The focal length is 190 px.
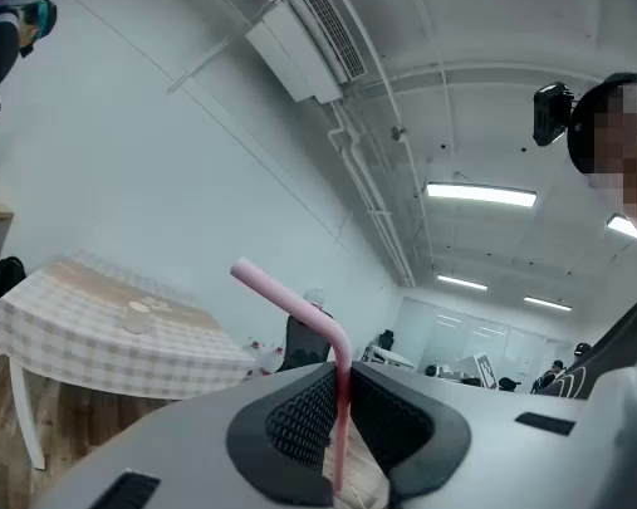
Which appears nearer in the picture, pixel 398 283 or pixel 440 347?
pixel 440 347

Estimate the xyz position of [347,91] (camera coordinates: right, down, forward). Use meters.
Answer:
(0.231, -1.569, 1.502)

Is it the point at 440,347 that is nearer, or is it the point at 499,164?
the point at 499,164

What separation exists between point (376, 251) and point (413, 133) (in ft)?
6.74

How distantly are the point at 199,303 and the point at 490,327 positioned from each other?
5.08 m

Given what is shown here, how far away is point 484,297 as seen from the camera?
3343 millimetres

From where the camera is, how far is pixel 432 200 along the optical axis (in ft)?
8.94

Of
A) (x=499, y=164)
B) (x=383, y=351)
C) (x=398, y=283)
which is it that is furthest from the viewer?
(x=398, y=283)

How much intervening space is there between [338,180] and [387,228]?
999mm

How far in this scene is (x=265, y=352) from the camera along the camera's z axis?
1.64 m

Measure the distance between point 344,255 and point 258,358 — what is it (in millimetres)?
1751

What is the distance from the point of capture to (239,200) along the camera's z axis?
5.164 ft

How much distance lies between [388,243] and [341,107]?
210.6 cm

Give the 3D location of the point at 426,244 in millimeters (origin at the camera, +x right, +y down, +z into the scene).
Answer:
(2331, -244, 3715)

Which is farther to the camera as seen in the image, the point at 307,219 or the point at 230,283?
the point at 307,219

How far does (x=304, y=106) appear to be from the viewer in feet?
6.08

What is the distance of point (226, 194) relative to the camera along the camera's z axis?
58.74 inches

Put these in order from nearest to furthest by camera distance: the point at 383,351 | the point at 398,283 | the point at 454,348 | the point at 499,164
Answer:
the point at 499,164, the point at 383,351, the point at 454,348, the point at 398,283

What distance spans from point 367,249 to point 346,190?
1.10 m

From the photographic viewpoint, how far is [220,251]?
4.981 feet

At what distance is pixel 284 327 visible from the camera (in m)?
2.09

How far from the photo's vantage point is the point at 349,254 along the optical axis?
110.29 inches

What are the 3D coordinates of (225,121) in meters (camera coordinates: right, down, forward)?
(-0.785, -1.098, 1.349)
